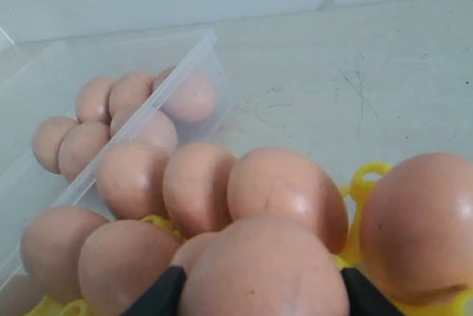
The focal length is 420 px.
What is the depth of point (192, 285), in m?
0.096
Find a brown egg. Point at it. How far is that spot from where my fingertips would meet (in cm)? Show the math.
Where the fingertips would meet: at (262, 298), depth ≈ 12.0 cm
Brown egg: at (432, 221), depth ≈ 12.2 cm
Ahead = object depth - fingertip depth = 12.2 - 12.0 = 0.2 cm
Right of the fingertips ≈ 4.9 cm
Down from the fingertips ≈ -2.2 cm
Distance = √(ahead² + right² + down²) = √(0.2² + 4.9² + (-2.2)²) = 5.4 cm
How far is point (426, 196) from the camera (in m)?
0.124
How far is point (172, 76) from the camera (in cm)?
27.6
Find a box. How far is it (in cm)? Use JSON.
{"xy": [42, 89], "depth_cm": 43.2}
